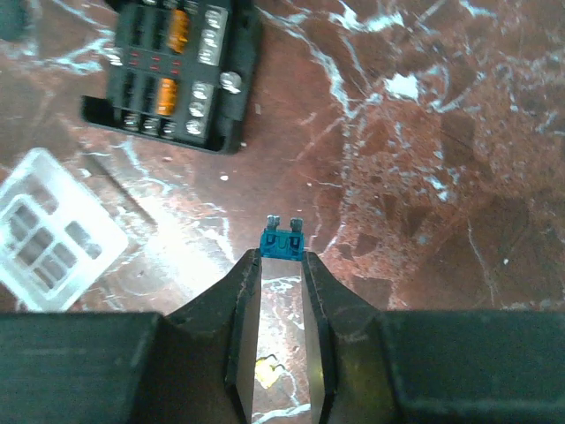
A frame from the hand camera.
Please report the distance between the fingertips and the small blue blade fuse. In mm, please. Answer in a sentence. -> The Euclidean distance from the gripper fingertips to the small blue blade fuse is 9 millimetres.
